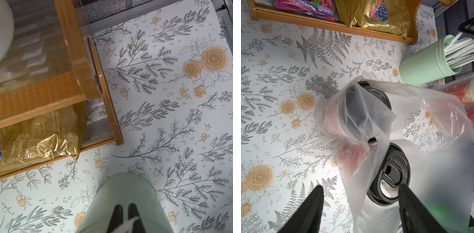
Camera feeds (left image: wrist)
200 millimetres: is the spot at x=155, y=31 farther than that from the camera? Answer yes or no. yes
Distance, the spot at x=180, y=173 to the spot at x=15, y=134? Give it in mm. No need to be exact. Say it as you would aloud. two hundred forty-six millimetres
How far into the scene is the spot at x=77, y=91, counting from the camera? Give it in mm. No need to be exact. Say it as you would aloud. one hundred thirteen millimetres
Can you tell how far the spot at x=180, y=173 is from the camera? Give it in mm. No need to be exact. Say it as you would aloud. two hundred fifty-five millimetres
